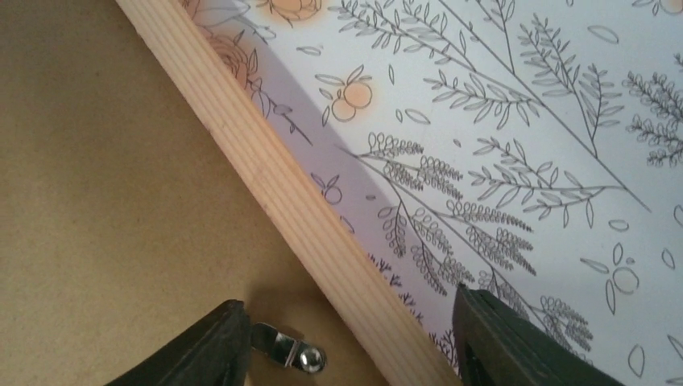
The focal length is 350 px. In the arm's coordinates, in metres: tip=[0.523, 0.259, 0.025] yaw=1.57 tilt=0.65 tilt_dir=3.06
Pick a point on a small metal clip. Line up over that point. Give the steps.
Small metal clip: at (290, 351)
Where the gripper would land: (350, 318)
Offset right in the picture ≈ -0.017 m
Offset up in the picture ≈ -0.011 m
Picture right, in the arm's axes = (cos(yaw), sin(yaw)) = (cos(1.57), sin(1.57)) = (0.001, 1.000)
Picture up, in the arm's axes = (-sin(yaw), cos(yaw)) = (-1.000, 0.001)
Move = offset right * picture right + offset up * picture up = -0.017 * (0.001, 1.000) + (-0.011) * (-1.000, 0.001) = (0.011, -0.017) m
Target = tip + move = (0.523, 0.259) + (0.011, -0.017) = (0.534, 0.242) m
Length of the move = sqrt(0.011^2 + (-0.017)^2) = 0.02025 m
Lined up already (within 0.02 m)? 0.02025 >= 0.02, so no
